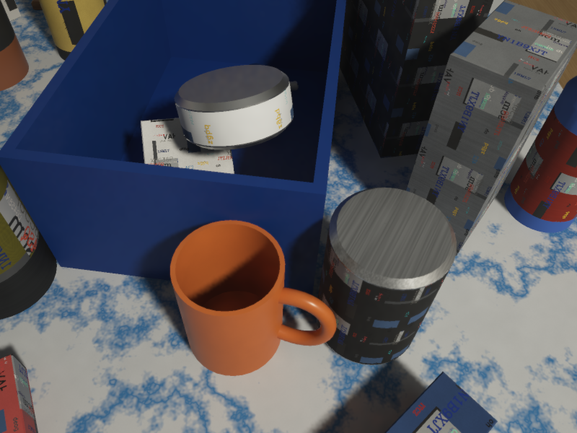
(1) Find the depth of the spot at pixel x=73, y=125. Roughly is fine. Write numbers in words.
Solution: Three hundred sixty-eight millimetres
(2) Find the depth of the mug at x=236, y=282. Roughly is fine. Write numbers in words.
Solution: Three hundred sixty-seven millimetres
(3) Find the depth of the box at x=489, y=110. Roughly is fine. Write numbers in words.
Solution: Three hundred seven millimetres
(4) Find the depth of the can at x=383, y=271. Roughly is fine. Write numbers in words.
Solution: Two hundred sixty-five millimetres
